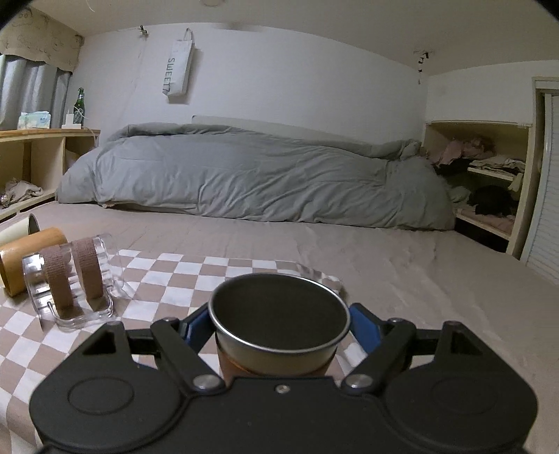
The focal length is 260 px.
- The grey duvet @ (245,175) closer than the metal cup @ (280,314)?
= no
- how about the banded mug @ (70,283), is it farther than 40 cm from the camera
= no
- Give the depth of the surface at (121,203) relative to the camera. In centimeters, please. Just the number.
= 88.2
- If I'm looking through this camera, how far away is the surface at (290,354), in centimeters? Just the number.
= 10.6
- How far is the surface at (468,205) from where the picture was taken, in centimeters? Just the number.
= 123.0
- Next: the surface at (404,225) or the surface at (124,177), which is closer to the camera?
= surface at (124,177)
